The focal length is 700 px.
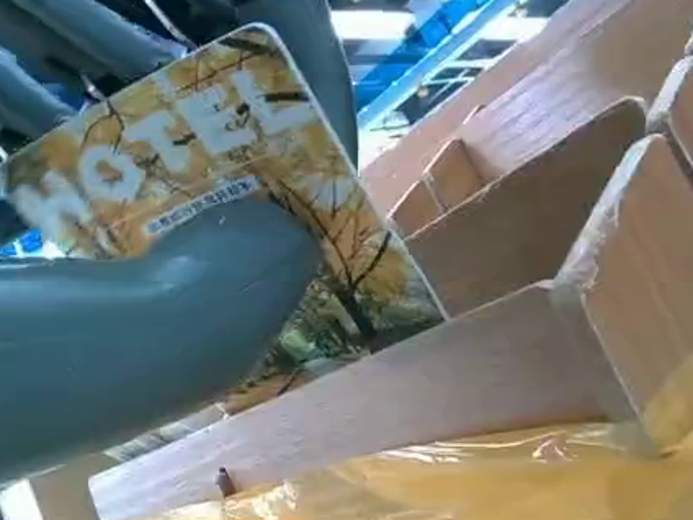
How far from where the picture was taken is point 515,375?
0.078 meters

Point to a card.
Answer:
(224,190)

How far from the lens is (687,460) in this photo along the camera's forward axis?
68 mm

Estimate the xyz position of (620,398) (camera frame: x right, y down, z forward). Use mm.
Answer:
(25, 13, 68)

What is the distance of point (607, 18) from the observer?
7.36 inches

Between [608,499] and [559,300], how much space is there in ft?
0.068

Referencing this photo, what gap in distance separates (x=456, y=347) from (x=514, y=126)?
0.456ft

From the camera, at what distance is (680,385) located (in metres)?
0.071

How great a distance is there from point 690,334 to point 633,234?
0.012m

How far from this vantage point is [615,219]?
2.96 inches

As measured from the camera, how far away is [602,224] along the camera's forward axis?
0.246 ft

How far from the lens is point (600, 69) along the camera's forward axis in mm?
187

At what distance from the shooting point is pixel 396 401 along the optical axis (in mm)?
95

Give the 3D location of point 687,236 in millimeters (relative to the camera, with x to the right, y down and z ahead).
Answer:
(38, -3, 82)
